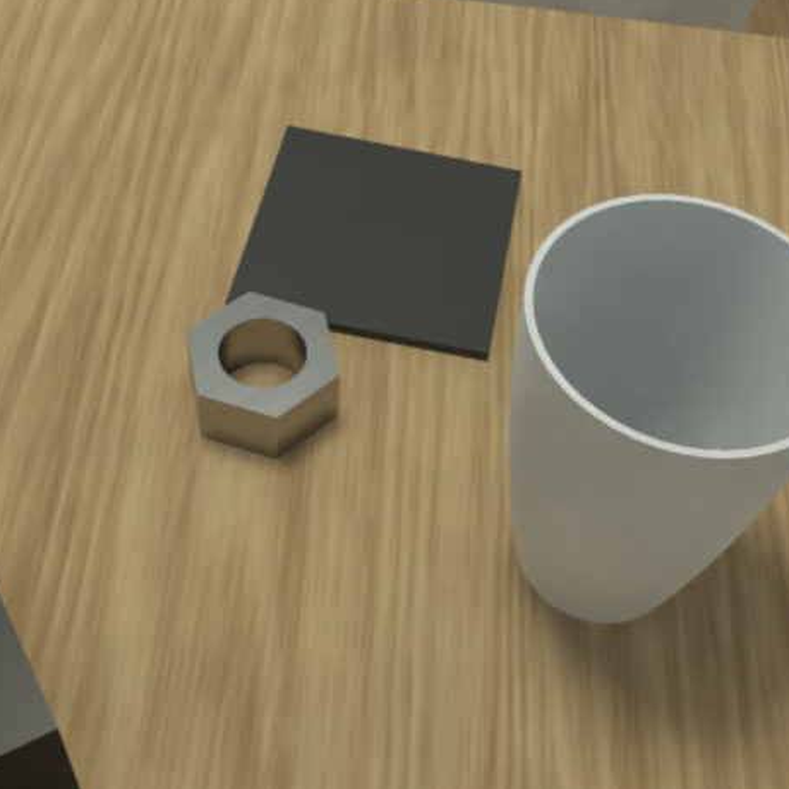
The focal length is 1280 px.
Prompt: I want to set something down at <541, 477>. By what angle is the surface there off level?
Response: about 84 degrees

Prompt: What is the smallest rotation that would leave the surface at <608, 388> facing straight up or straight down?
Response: about 81 degrees

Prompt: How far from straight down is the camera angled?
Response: about 36 degrees

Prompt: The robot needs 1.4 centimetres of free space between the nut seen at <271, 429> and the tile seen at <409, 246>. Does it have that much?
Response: nope

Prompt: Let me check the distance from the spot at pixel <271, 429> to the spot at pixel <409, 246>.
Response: about 8.8 centimetres

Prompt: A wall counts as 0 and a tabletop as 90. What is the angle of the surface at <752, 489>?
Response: about 3 degrees

